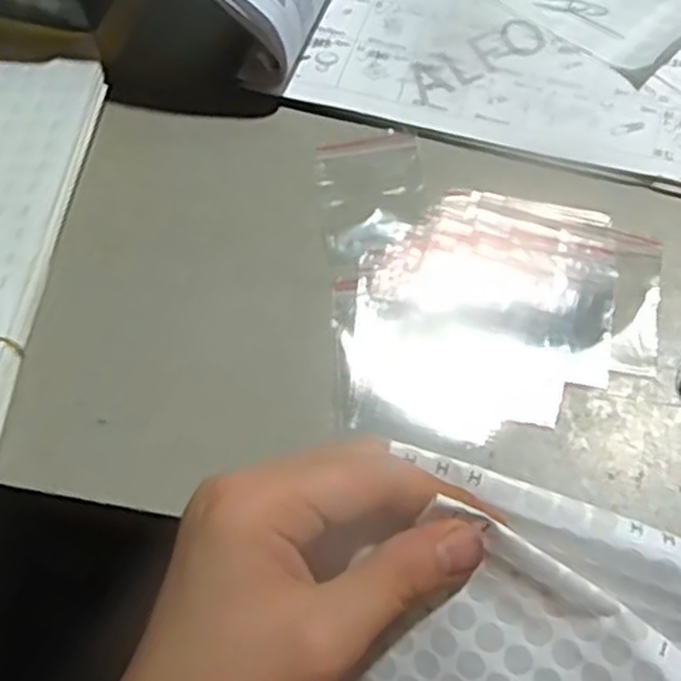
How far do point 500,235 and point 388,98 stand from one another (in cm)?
9.9

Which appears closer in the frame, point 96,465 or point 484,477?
point 484,477

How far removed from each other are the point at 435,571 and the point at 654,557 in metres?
0.079

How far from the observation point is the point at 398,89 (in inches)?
15.48

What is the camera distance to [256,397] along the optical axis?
34.3 centimetres

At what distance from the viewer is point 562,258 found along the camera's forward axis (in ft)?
1.127

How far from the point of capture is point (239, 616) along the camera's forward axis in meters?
0.247

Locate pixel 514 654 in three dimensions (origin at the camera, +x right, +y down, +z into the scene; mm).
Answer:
(63, 107, 285)

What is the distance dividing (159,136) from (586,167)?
0.212 meters

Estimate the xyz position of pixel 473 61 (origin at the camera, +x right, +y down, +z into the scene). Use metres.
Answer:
(0.072, -0.148, 0.402)

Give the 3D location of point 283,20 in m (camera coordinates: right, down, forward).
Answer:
(-0.024, -0.150, 0.363)

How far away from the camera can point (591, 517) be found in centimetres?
28.1

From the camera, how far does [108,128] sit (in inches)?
16.00

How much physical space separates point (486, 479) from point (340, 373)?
82 millimetres

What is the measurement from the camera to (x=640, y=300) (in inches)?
13.21

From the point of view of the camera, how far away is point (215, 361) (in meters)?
0.350

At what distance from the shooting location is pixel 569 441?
0.317 metres

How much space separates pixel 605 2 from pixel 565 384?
8.92 inches

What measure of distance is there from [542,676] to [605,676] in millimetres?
21
